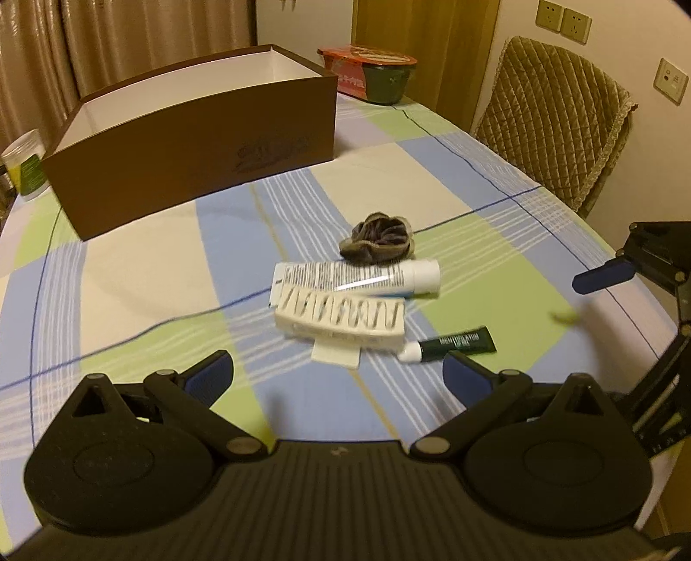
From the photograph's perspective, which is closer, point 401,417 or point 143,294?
point 401,417

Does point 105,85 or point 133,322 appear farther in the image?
point 105,85

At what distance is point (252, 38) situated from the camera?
107.1cm

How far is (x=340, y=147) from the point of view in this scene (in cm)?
42.3

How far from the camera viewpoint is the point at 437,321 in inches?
9.99

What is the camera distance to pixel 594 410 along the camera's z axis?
6.3cm

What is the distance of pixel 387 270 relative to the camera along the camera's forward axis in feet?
0.832

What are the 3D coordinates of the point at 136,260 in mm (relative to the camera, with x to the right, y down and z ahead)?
(-206, -15, 280)

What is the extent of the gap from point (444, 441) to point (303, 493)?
1.28 inches

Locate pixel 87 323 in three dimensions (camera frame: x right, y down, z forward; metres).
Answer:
(-0.235, 0.045, 0.230)

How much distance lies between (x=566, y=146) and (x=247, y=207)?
2.573ft

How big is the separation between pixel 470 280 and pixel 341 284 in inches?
4.83

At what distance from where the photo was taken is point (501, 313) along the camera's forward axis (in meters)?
0.259

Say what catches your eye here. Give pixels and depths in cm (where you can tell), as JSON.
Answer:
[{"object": "dark scrunchie", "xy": [378, 237], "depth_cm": 26.1}, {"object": "quilted chair", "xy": [557, 125], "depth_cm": 62.8}, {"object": "table", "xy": [130, 268], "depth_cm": 27.4}, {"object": "dark green lip-gel tube", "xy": [449, 344]}, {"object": "red-lidded bowl", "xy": [372, 76], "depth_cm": 47.8}, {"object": "open brown box", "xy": [194, 151], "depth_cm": 30.0}]

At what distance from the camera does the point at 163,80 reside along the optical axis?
39.2 centimetres

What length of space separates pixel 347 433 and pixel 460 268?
0.184 metres

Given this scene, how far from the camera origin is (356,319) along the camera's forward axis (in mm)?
204

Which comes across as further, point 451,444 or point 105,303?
point 105,303
